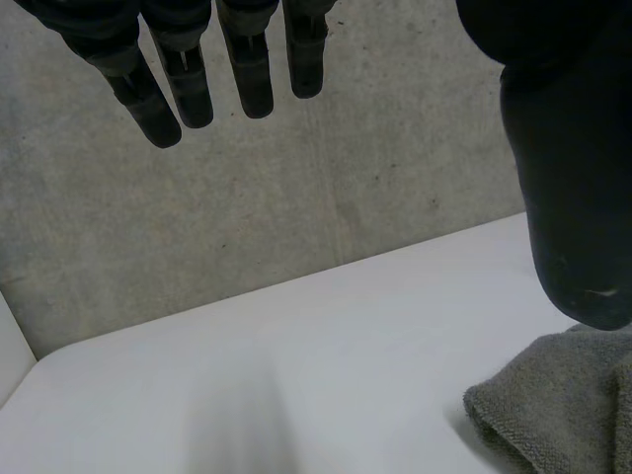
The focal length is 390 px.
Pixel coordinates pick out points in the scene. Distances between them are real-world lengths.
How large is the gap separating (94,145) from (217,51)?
0.247 meters

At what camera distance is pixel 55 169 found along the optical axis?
23.89 inches

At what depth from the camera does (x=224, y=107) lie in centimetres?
64.1

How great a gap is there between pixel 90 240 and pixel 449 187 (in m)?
0.674

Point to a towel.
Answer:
[554, 416]

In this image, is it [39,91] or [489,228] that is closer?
[39,91]

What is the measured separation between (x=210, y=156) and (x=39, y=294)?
371mm

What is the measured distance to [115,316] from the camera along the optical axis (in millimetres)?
686

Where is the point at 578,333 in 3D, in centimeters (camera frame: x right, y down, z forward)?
(23.9, 8.5, 35.2)

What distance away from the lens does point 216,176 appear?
0.667 metres

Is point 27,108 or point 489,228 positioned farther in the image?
point 489,228

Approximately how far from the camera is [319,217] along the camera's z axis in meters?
0.735

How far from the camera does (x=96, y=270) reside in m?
0.660

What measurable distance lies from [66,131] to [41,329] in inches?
13.33

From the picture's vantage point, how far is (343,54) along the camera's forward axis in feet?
2.182

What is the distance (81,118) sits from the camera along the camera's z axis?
23.50 inches

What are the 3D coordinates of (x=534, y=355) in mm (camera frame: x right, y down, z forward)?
(190, 101, 335)
